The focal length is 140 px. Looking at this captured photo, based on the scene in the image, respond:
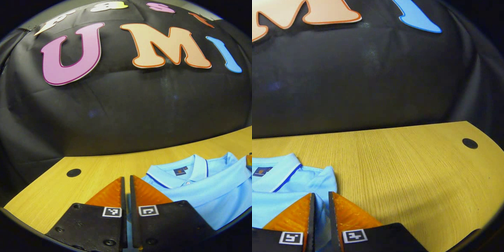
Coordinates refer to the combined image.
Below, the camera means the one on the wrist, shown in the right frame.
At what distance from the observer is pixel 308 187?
6.90 inches

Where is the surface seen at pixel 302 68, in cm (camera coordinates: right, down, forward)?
(-16.1, -16.1, 26.4)

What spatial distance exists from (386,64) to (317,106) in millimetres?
221

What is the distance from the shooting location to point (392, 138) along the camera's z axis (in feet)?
1.148

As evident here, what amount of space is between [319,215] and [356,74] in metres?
0.326

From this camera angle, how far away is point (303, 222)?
6.5 centimetres

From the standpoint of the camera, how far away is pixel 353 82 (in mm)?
322

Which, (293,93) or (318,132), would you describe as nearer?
(293,93)

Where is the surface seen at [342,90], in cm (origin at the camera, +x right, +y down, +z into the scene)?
(-8.1, -9.9, 32.2)

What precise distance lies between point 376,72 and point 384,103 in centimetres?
9.4

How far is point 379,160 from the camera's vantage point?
265 mm

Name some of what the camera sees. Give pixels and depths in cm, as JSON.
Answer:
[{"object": "table", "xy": [406, 165], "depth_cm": 25.5}, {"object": "collar", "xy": [265, 174], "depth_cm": 17.5}]

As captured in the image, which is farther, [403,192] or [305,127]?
[305,127]

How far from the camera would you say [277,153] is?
0.814ft

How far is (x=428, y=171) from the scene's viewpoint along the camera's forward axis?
9.33 inches

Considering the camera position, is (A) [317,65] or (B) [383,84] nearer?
(A) [317,65]

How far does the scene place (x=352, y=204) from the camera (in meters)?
0.110

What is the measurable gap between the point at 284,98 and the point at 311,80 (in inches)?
3.46
